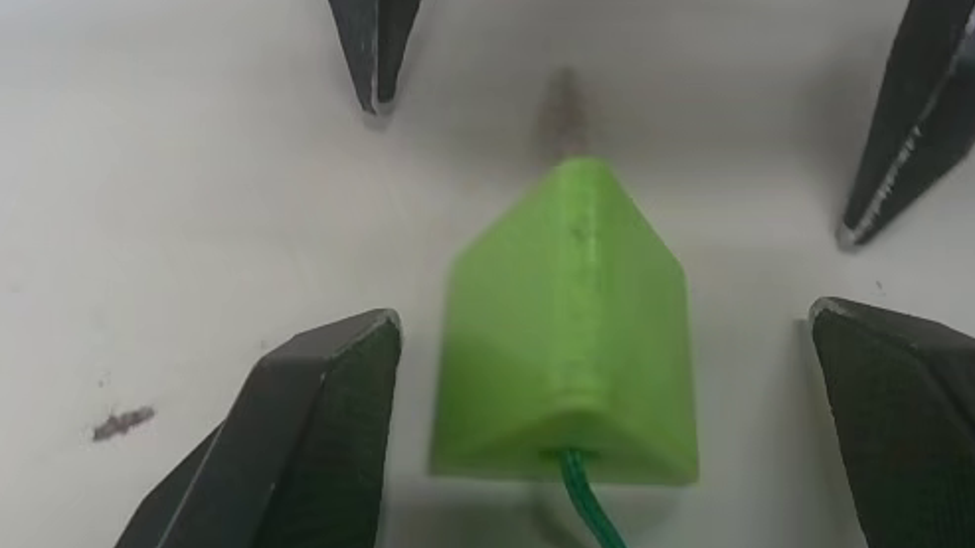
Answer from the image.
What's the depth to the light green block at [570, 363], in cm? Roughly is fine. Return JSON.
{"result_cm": 8}

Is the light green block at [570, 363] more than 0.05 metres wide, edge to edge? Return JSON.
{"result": false}

